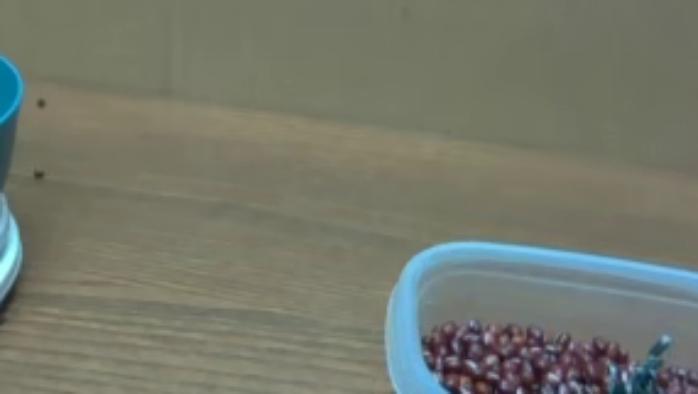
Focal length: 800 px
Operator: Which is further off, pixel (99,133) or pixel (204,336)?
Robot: Pixel (99,133).
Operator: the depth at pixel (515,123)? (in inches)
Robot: Approximately 24.6 in.
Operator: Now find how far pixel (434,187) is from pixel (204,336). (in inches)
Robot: Approximately 8.8 in.
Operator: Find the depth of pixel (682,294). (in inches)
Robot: Approximately 13.9 in.
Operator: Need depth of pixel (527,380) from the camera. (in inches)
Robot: Approximately 12.9 in.
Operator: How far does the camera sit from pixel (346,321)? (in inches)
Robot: Approximately 16.3 in.
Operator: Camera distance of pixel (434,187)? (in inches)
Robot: Approximately 21.9 in.
